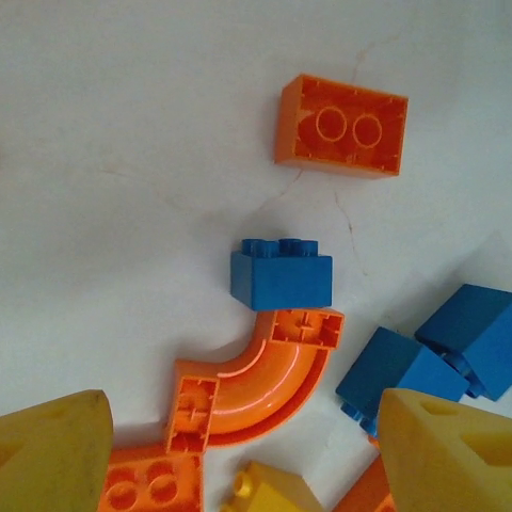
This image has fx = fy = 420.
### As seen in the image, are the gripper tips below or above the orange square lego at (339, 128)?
below

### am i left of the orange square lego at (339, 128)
yep

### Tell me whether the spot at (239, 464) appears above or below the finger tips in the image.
below

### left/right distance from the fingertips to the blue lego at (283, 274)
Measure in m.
0.014 m to the right

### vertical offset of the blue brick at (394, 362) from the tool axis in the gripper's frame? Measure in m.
0.047 m down

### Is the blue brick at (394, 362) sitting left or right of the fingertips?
right

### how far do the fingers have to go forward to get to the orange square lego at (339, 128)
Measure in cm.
approximately 10.1 cm

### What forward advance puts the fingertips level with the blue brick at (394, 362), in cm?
approximately 7.3 cm

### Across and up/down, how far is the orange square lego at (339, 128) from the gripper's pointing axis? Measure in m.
0.038 m to the right; 0.046 m up

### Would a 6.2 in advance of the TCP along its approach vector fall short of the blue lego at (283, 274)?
nope

